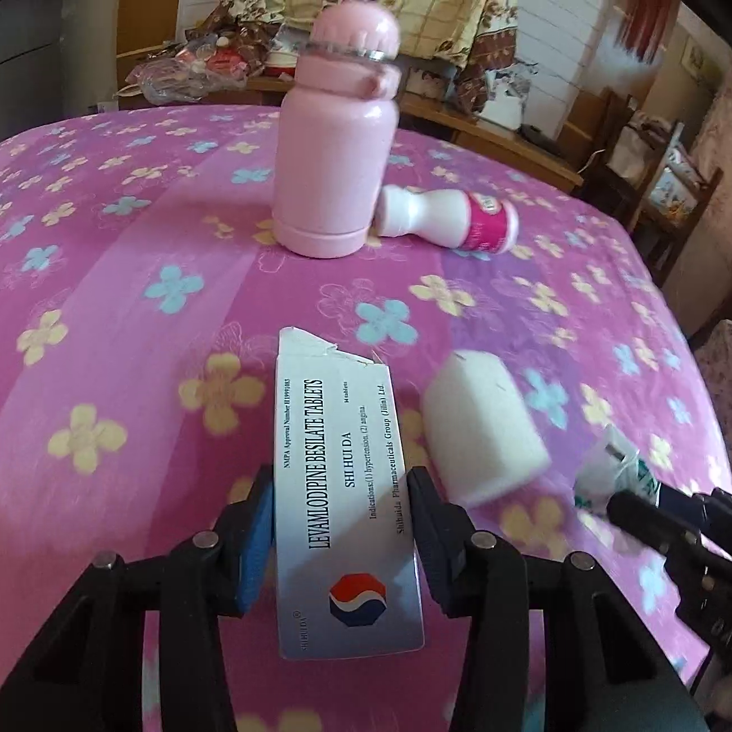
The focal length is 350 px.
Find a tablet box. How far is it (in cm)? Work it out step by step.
Position in the image: (341, 473)
Endpoints: (272, 495), (407, 489)
Size in the image = √((407 - 272)² + (495 - 489)²) = 135 px
True size ≈ 4.4 cm
Distance from the camera = focal length · true size / size in the image = 350 · 4.4 / 135 = 11.4 cm
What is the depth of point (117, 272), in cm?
18.4
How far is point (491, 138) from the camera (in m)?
0.910
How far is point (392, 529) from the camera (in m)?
0.103
